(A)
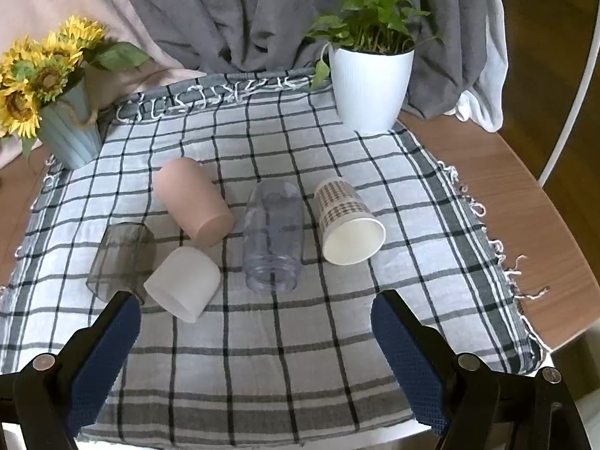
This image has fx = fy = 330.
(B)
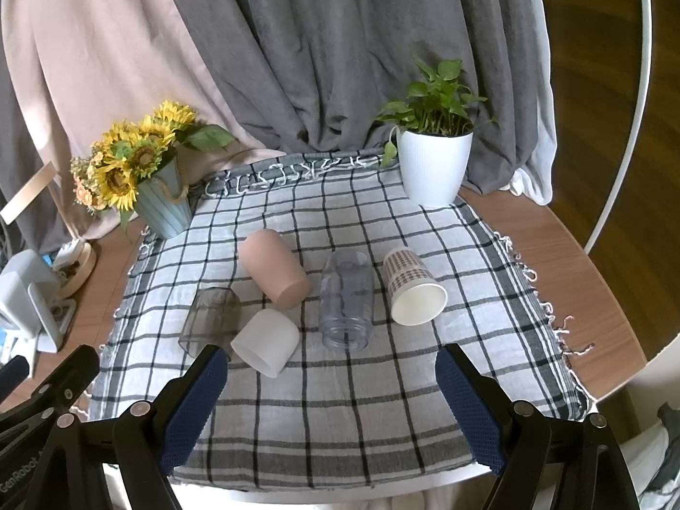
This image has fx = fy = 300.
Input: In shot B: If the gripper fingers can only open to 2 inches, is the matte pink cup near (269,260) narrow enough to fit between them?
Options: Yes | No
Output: No
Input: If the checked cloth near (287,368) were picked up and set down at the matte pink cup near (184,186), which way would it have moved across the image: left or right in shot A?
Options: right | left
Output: left
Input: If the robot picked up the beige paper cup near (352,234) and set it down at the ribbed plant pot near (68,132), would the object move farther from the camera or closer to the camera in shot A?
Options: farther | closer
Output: farther
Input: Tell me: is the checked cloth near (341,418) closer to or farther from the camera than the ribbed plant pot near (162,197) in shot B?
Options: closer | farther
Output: closer
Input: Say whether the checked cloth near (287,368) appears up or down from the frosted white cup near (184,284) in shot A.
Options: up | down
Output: down
